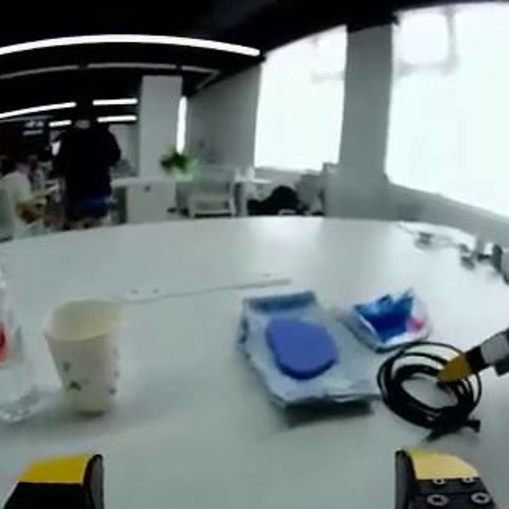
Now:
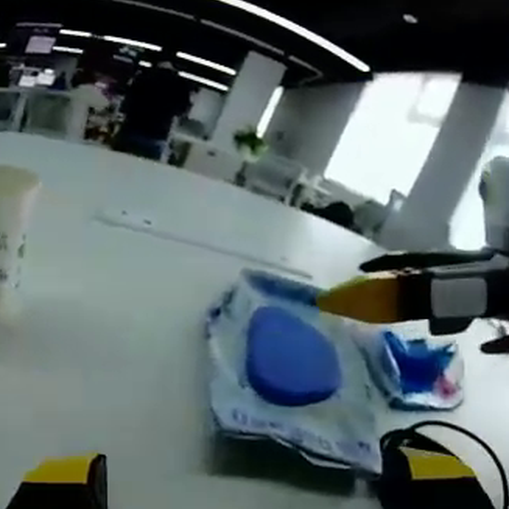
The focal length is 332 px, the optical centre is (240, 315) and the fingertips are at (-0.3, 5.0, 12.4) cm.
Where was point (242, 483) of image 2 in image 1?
[307, 426]
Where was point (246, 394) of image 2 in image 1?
[288, 380]
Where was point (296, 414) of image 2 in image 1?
[320, 379]
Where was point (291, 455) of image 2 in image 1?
[327, 401]
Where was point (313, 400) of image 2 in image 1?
[326, 368]
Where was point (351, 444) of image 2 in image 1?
[357, 383]
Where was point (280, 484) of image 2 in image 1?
[327, 419]
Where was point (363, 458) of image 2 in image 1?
[367, 388]
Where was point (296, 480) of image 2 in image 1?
[335, 413]
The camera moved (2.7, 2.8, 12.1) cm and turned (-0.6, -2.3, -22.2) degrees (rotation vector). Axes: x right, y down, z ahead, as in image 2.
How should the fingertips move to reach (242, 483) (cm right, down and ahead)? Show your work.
Match in image 1: (307, 426)
Lens distortion: too large to triangulate
Depth ≈ 14.3 cm
Right of the camera ≈ 0.1 cm
Down from the camera ≈ 8.0 cm
From the fingertips = (right, down, depth) − fingertips = (0.1, 8.0, 14.3) − (-0.3, 5.0, 12.4) = (0.4, 3.0, 1.9) cm
Would the fingertips close on that exact spot? no
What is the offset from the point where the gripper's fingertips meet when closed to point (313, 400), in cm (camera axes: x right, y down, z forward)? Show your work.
Match in image 1: (326, 368)
Lens distortion: small
With the camera's turn undone = (326, 368) rotated by (0.6, 2.3, 22.2) degrees = (314, 396)
Shift in y = 396 − 400 = -4 px, too small to triangulate
Depth ≈ 20.4 cm
Right of the camera ≈ 4.7 cm
Down from the camera ≈ 5.5 cm
From the fingertips = (right, down, depth) − fingertips = (4.7, 5.5, 20.4) − (-0.3, 5.0, 12.4) = (5.0, 0.5, 8.0) cm
Would the fingertips close on that exact spot? no
